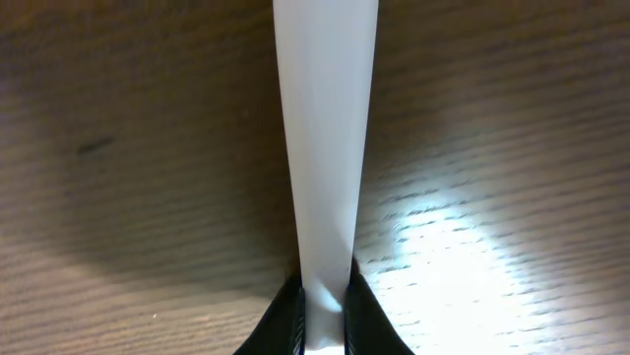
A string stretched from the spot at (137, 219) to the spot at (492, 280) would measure 10.6 centimeters.
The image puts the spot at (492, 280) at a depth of 9.6 centimeters.
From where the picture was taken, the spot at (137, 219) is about 9.0 centimeters away.
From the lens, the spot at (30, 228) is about 9.2 centimeters away.
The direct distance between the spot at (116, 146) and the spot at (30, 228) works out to 4.0 centimeters.
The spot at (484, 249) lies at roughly 9.2 centimeters from the camera.
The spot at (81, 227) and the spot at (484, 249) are 11.7 centimeters apart.
